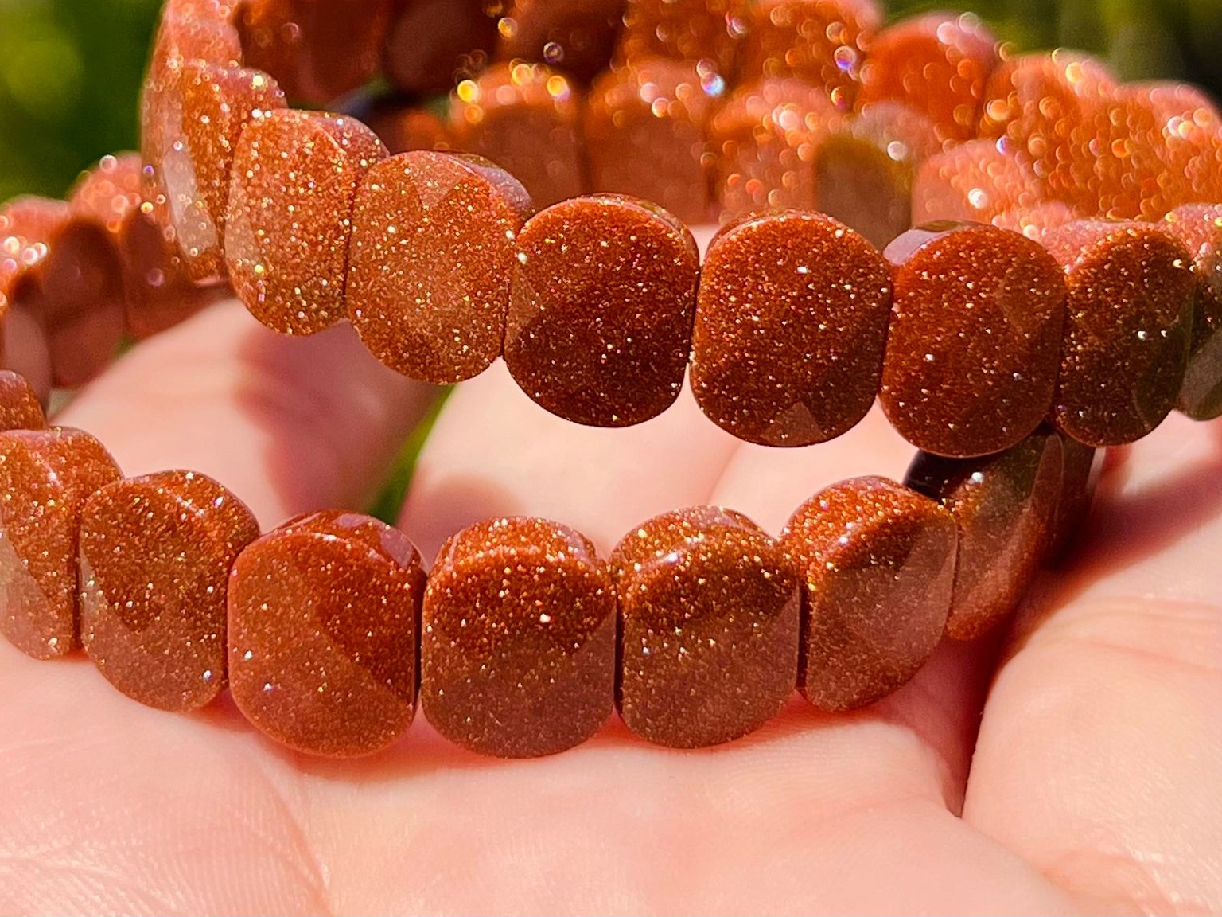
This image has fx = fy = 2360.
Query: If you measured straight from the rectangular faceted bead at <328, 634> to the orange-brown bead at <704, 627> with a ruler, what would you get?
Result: 0.02 m
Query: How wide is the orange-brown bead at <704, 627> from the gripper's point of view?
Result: 0.01 m
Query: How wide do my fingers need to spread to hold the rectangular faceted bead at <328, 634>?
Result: 0.01 m
